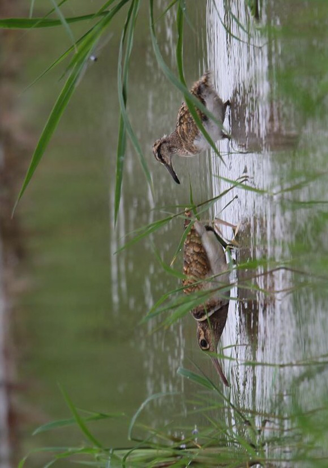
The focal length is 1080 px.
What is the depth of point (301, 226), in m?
1.131
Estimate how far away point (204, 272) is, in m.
1.387
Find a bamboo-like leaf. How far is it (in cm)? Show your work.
Pixel: (51, 127)
Edge pixels: (12, 212), (81, 61)
Apparent size = sqrt((81 - 12)**2 + (212 - 61)**2) = 166 px
Physical size ~ 19.0 cm
Depth = focal length * physical size / apparent size = 1080 * 19.0 / 166 = 123.6 cm
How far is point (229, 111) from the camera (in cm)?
145.9
